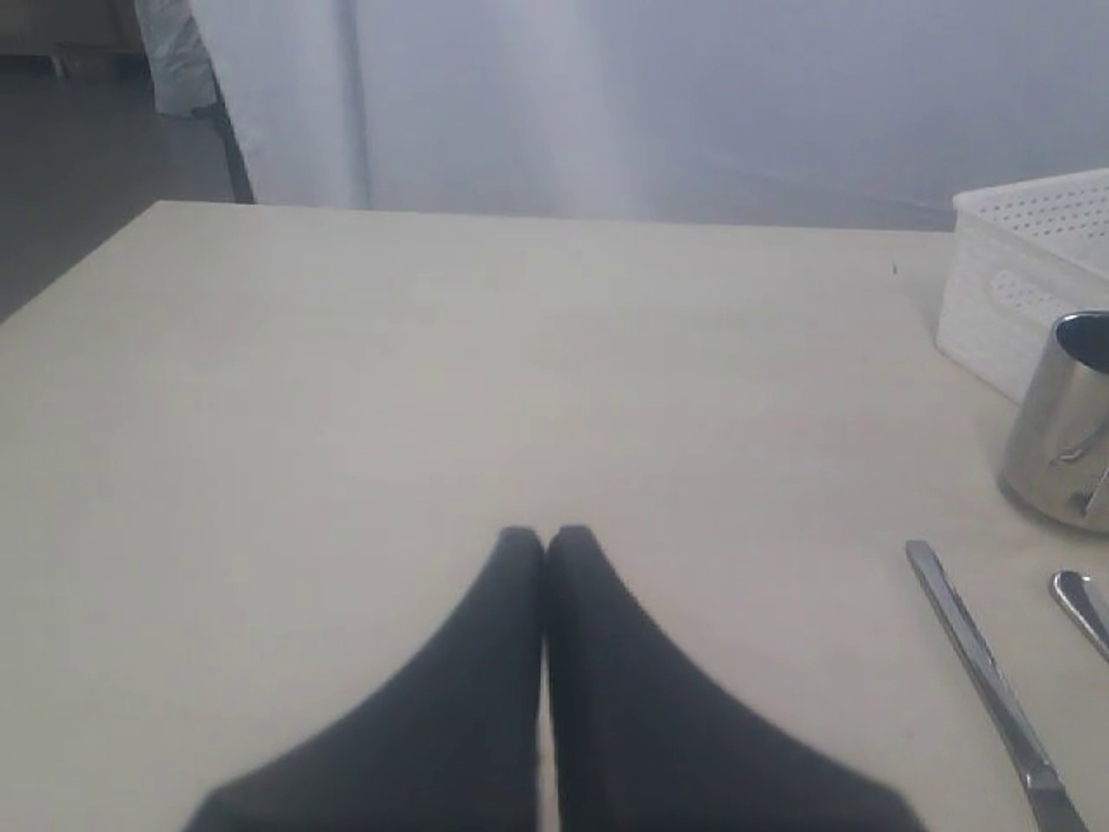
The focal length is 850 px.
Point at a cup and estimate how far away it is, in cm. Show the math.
Pixel: (1061, 425)
Opposite edges: (1053, 323), (1053, 520)
Apparent span = 520 - 323 = 197 px
True span ≈ 8.7 cm
Distance = focal length * true span / apparent span = 850 * 8.7 / 197 = 37.5 cm
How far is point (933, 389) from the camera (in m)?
0.48
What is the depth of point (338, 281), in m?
0.58
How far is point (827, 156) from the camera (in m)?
0.92
